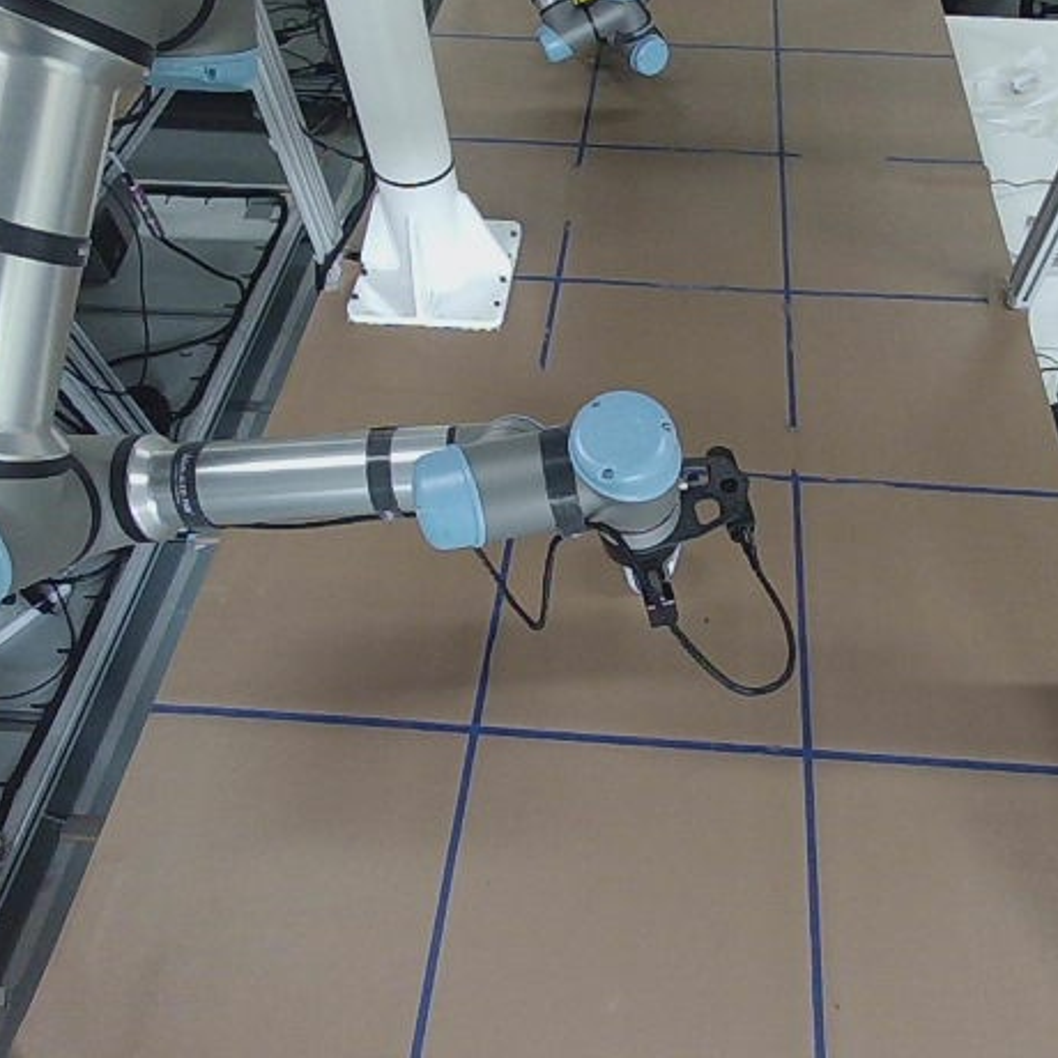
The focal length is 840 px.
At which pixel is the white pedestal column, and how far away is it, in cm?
(426, 256), 137.0 cm
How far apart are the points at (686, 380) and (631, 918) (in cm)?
77.9
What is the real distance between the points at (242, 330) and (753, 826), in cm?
212.5
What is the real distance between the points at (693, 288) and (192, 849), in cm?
109.7
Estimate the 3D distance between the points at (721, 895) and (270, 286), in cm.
228.7
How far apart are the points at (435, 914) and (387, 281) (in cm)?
100.6
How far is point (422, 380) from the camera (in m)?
1.35
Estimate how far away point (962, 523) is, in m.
1.20
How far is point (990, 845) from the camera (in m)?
0.95
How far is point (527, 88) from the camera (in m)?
1.84
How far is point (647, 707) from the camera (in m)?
1.04
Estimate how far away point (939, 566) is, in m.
1.16
